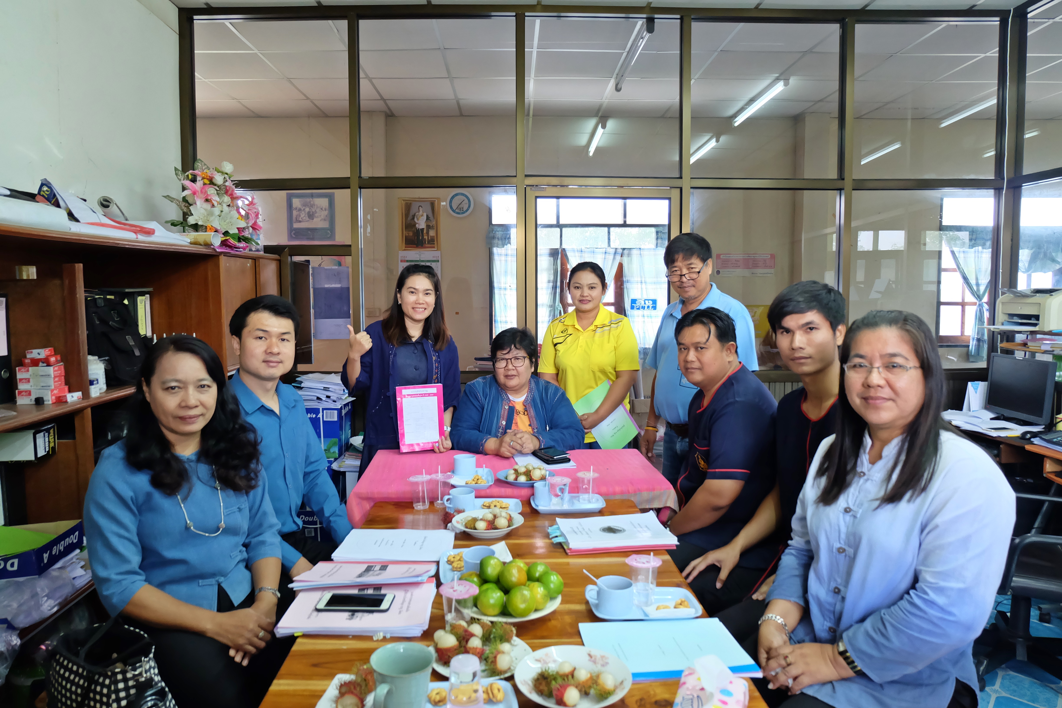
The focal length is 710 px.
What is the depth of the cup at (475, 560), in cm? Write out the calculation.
Endpoints: (463, 554), (494, 554)
True size ≈ 7.7 cm
Size in pixels = 494 − 463 = 31 px
Distance from the camera = focal length × true size / size in pixels = 710 × 7.7 / 31 = 176.4 cm
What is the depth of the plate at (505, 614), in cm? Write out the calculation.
Endpoints: (469, 615), (561, 601)
True size ≈ 20.7 cm
Size in pixels = √((561 − 469)² + (615 − 601)²) = 93 px
Distance from the camera = focal length × true size / size in pixels = 710 × 20.7 / 93 = 158.0 cm
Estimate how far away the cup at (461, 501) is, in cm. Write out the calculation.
Endpoints: (445, 499), (475, 499)
True size ≈ 9.4 cm
Size in pixels = 475 − 445 = 30 px
Distance from the camera = focal length × true size / size in pixels = 710 × 9.4 / 30 = 222.5 cm
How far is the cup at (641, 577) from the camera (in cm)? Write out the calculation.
Endpoints: (643, 554), (643, 607)
True size ≈ 11.9 cm
Size in pixels = 607 − 554 = 53 px
Distance from the camera = focal length × true size / size in pixels = 710 × 11.9 / 53 = 159.4 cm
